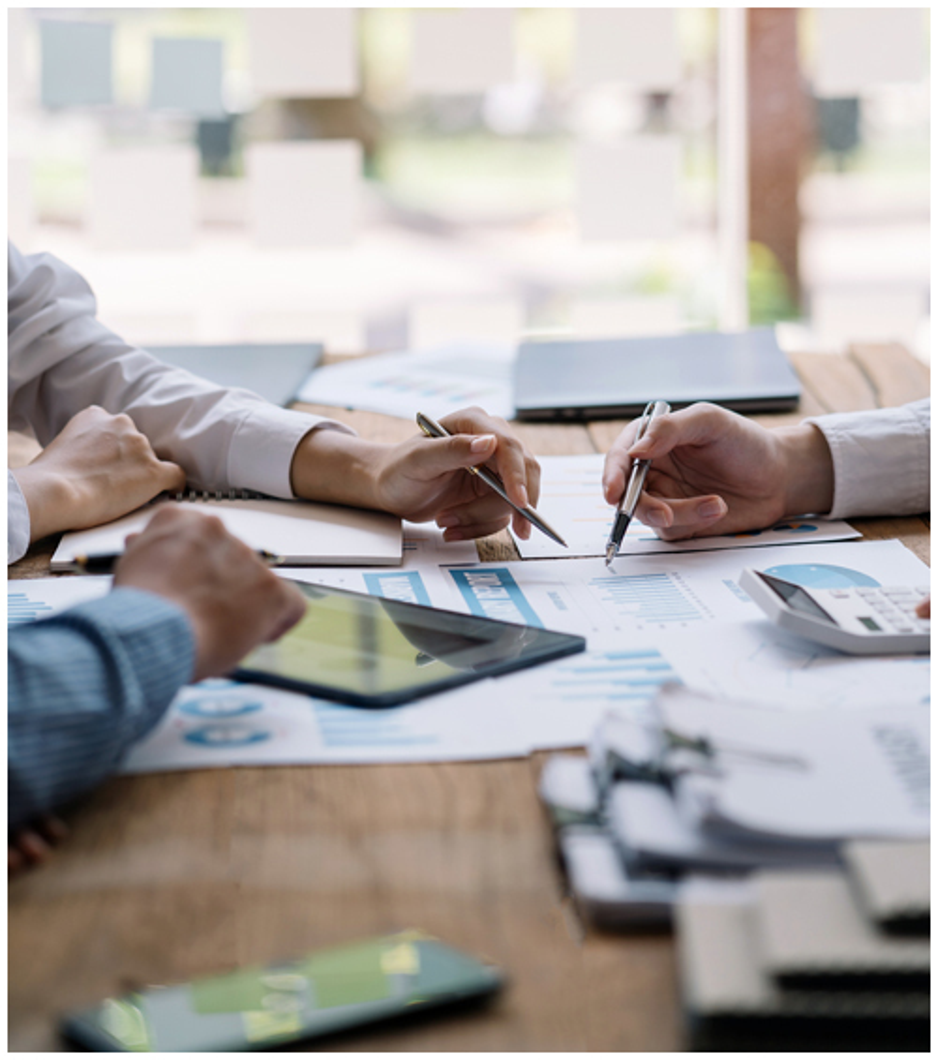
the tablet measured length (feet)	0.6
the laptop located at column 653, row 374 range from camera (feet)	5.5
